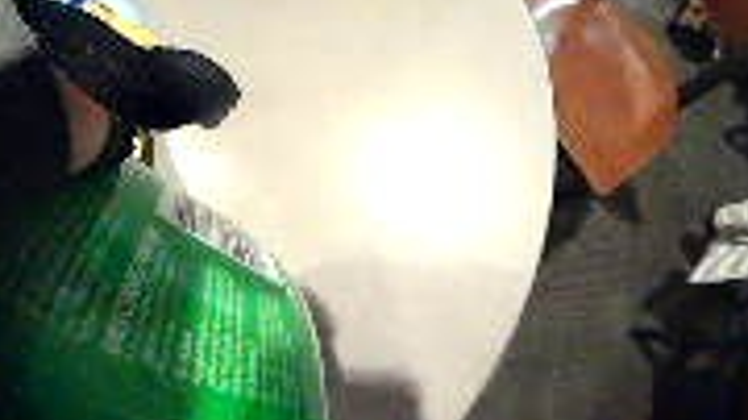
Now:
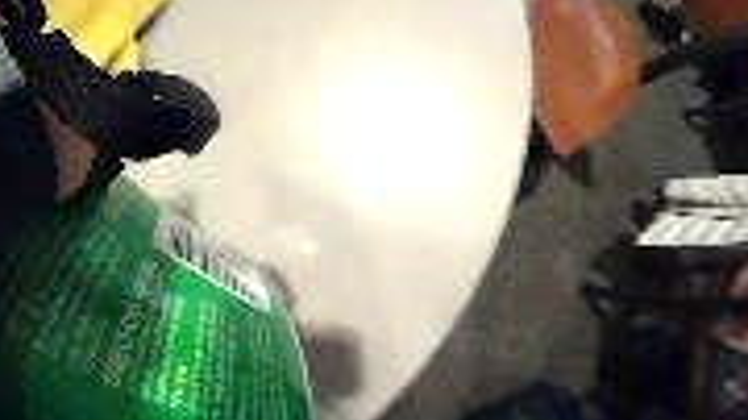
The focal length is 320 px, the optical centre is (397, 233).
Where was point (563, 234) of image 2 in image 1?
[609, 278]
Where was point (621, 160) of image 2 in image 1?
[666, 192]
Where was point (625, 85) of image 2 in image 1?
[662, 112]
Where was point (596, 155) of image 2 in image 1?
[640, 190]
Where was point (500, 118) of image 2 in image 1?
[519, 164]
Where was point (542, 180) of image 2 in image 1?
[584, 223]
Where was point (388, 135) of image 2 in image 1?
[390, 192]
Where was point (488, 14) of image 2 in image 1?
[498, 47]
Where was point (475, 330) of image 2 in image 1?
[518, 383]
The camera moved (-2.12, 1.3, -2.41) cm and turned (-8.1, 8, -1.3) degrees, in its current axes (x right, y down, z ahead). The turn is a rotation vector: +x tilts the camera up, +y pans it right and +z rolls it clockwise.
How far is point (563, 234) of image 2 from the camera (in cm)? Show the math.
Match in image 1: (609, 278)
Lens distortion: too large to triangulate
Estimated depth ~ 108.4 cm
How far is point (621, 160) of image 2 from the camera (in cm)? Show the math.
Match in image 1: (666, 192)
Lens distortion: too large to triangulate
Estimated depth ~ 110.9 cm
